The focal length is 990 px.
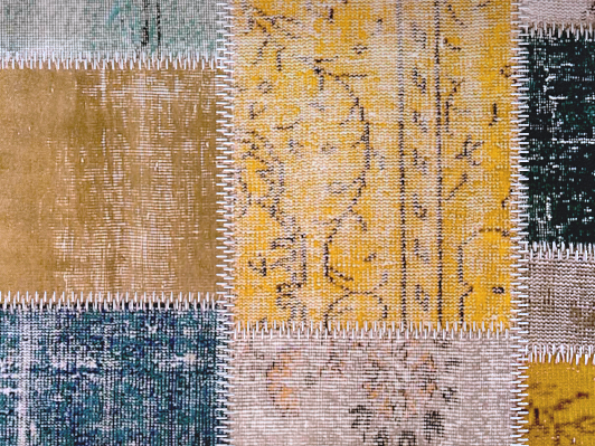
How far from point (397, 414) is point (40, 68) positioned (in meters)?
0.51

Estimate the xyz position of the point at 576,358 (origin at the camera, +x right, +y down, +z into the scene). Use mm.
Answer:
(286, 138, 1053)

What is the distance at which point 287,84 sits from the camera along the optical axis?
101cm

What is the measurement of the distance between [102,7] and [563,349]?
1.94ft

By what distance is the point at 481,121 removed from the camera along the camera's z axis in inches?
40.7

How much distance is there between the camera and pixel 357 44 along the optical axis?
1018mm

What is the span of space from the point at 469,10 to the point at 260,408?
46cm

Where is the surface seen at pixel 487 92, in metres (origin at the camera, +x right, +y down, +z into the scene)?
(0.19, -0.13, 1.03)

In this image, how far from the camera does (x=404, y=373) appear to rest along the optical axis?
1.04m

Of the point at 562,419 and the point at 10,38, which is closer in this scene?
the point at 10,38

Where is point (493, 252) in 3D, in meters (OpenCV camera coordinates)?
(0.20, 0.03, 1.04)

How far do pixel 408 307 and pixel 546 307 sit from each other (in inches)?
5.6

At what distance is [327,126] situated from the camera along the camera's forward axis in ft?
3.35

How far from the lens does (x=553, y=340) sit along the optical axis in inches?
41.4

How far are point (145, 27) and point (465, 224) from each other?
39 cm

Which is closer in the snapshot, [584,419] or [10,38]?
[10,38]

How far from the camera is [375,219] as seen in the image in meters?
1.03

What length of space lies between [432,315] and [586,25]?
338 millimetres

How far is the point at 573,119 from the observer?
1039mm

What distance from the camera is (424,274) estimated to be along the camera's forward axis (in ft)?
3.40
